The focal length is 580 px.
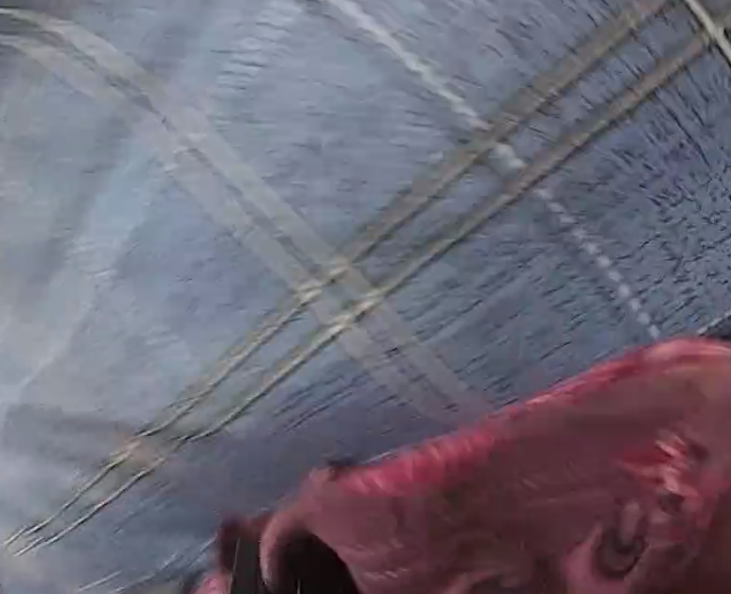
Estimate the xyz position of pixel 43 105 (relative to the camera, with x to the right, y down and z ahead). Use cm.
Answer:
(-9.8, -6.6, 15.8)

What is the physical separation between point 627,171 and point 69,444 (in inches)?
9.87

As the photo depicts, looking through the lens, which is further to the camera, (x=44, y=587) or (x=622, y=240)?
(x=44, y=587)

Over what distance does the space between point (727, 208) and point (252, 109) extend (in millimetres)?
129

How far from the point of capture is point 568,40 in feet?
0.401

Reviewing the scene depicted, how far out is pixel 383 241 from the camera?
160 millimetres

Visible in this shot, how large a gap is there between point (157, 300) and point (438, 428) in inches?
4.13

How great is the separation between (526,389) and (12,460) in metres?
0.259

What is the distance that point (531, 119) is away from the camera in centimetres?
13.5

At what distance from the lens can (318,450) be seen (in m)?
0.212

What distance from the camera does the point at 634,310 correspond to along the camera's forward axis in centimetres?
15.8

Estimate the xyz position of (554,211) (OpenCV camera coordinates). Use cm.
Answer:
(5.0, -2.3, 14.6)

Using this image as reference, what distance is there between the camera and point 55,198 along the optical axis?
175 millimetres

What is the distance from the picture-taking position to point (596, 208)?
143mm

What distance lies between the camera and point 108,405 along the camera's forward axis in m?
0.219

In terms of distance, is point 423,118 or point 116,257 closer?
point 423,118

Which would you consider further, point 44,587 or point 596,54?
point 44,587
